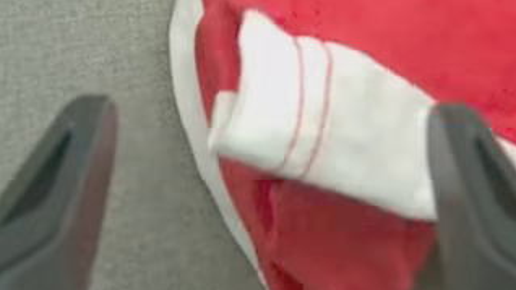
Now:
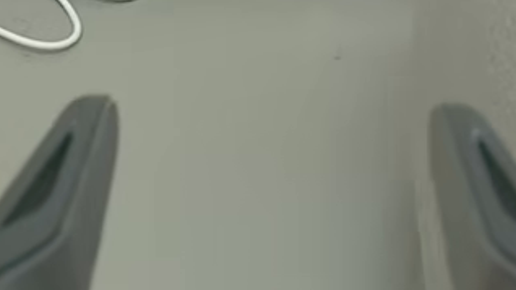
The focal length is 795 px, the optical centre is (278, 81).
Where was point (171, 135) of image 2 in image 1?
out of view
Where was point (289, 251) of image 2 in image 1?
out of view
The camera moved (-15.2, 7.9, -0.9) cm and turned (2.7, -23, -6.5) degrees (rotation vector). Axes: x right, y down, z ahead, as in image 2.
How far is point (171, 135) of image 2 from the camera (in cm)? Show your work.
Same point in image 1: out of view, so can't triangulate
Depth ≈ 66.3 cm
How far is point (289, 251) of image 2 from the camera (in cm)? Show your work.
Same point in image 1: out of view, so can't triangulate
Depth ≈ 58.6 cm
